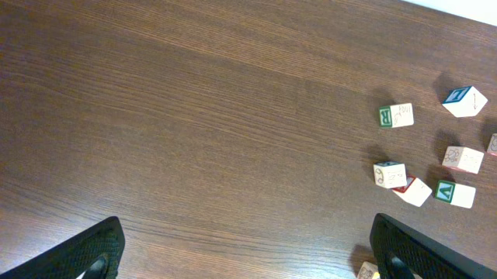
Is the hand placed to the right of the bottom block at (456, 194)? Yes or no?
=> no
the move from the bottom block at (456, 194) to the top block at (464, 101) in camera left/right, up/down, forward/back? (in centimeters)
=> 0.8 centimeters to the right, then 12.9 centimeters up, then 0.5 centimeters back
